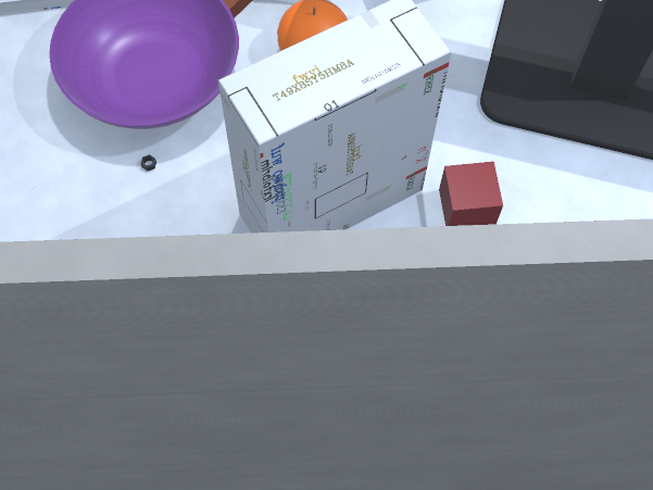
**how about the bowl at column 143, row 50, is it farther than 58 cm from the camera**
Yep

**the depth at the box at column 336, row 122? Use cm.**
71.4

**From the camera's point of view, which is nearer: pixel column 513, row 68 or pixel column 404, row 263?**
pixel column 404, row 263

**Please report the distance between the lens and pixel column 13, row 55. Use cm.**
97.5

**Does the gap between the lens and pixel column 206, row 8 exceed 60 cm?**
Yep

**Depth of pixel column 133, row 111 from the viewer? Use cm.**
94.3

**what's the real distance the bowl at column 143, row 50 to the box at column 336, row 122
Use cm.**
33.9

